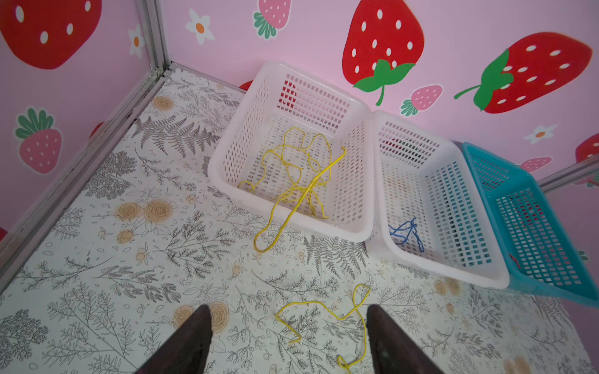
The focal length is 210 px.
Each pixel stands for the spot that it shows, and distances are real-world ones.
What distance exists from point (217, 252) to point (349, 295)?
0.802 feet

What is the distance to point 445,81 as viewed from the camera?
49.8 cm

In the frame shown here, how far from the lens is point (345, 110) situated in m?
0.514

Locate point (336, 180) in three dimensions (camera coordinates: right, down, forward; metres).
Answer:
(0.103, -0.032, 0.473)

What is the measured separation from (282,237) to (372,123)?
1.021 ft

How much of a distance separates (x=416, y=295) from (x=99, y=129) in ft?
2.324

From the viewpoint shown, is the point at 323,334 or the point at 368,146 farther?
the point at 368,146

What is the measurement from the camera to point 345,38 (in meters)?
0.457

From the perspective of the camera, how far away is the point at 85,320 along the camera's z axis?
0.849ft

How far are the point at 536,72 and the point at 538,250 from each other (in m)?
0.404

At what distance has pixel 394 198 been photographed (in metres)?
0.527

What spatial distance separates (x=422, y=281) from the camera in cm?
44.3

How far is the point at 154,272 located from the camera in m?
0.304

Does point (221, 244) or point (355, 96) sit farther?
point (355, 96)

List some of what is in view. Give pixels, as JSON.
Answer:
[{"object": "white basket", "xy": [340, 228]}]

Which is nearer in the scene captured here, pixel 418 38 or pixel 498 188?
pixel 418 38

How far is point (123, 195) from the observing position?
1.113 ft

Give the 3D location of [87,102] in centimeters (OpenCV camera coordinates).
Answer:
(-36.3, -15.9, 37.5)
